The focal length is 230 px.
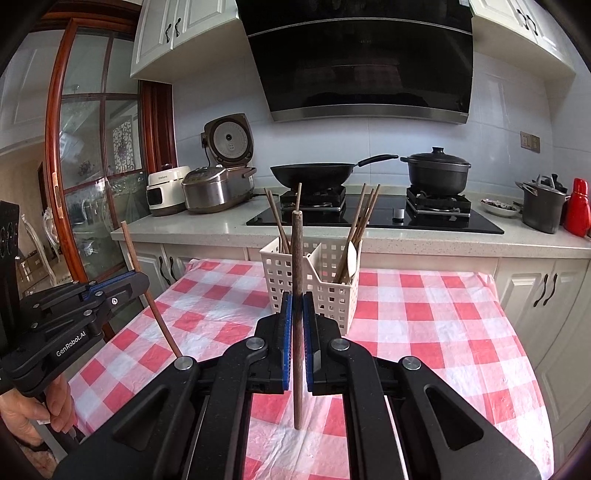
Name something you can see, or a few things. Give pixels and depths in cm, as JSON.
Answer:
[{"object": "basket", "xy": [332, 292], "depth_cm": 33.6}, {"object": "darker chopstick", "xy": [297, 258], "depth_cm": 12.6}]

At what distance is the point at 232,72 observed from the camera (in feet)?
3.176

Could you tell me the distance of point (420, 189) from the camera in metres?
0.689

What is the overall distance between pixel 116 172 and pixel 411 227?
4.971 feet

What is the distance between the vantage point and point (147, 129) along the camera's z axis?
3.551 ft

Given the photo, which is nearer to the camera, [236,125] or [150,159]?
[236,125]

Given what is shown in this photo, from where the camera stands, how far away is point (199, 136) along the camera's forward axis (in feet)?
3.867

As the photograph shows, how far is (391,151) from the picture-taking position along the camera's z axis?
94.6cm

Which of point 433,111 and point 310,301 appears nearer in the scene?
point 310,301

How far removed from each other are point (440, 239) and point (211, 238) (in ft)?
2.065

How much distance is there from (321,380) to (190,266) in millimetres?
730

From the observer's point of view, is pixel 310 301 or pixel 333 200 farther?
pixel 333 200

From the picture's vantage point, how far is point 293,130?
1036 mm

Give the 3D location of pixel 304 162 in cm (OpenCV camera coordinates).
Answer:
(3.9, -40.6, 108.6)

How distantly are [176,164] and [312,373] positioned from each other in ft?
5.093

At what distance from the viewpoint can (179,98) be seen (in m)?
1.105

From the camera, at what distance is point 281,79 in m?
0.778

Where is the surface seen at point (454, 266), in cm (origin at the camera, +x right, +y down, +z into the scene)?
(41.2, 5.7, 49.4)
